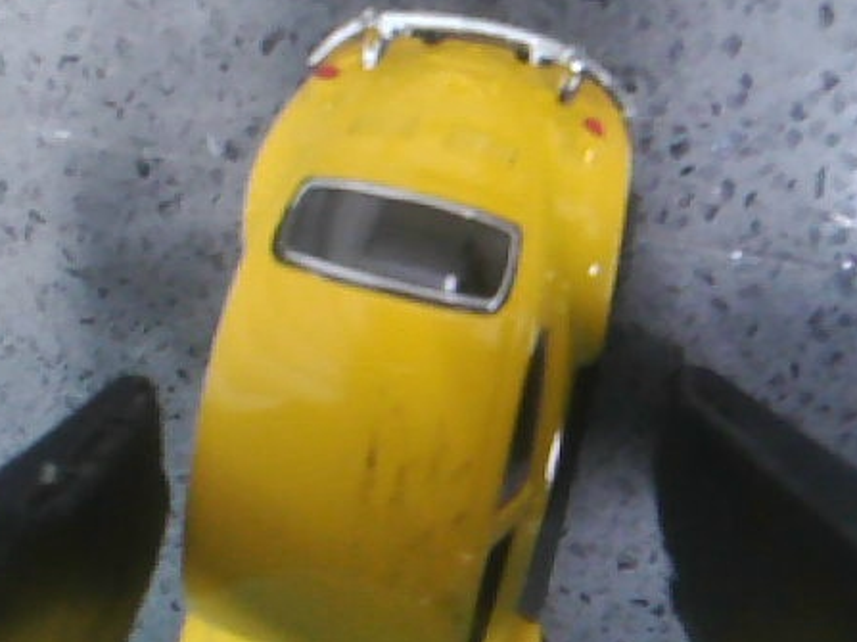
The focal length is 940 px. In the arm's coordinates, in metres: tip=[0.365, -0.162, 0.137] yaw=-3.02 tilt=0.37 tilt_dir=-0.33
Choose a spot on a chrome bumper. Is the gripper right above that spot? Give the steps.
Chrome bumper: pixel (372, 25)
Spot straight below the gripper: (402, 485)
Error right in the image ≈ -0.012 m
Error up in the image ≈ 0.055 m
Image right, in the arm's axes = (cos(yaw), sin(yaw)) = (cos(-3.02), sin(-3.02)) = (-0.993, -0.121)
Image up, in the arm's axes = (-sin(yaw), cos(yaw)) = (0.121, -0.993)
Move = error right × image right + error up × image up = -0.012 × (-0.993, -0.121) + 0.055 × (0.121, -0.993) = (0.019, -0.053) m
Goal = tip + move = (0.365, -0.162) + (0.019, -0.053) = (0.384, -0.215) m
Length of the move = √(0.019² + (-0.053)²) = 0.056 m
Lined up (within 0.02 m)? 0.056 ≥ 0.02, so no
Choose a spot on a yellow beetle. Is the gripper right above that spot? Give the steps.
Yellow beetle: pixel (415, 313)
Spot straight below the gripper: (402, 485)
Error right in the image ≈ 0.004 m
Error up in the image ≈ 0.027 m
Image right, in the arm's axes = (cos(yaw), sin(yaw)) = (cos(-3.02), sin(-3.02)) = (-0.993, -0.121)
Image up, in the arm's axes = (-sin(yaw), cos(yaw)) = (0.121, -0.993)
Move = error right × image right + error up × image up = 0.004 × (-0.993, -0.121) + 0.027 × (0.121, -0.993) = (-0.001, -0.027) m
Goal = tip + move = (0.365, -0.162) + (-0.001, -0.027) = (0.364, -0.189) m
Length of the move = √((-0.001)² + (-0.027)²) = 0.027 m
Lined up (within 0.02 m)? 0.027 ≥ 0.02, so no
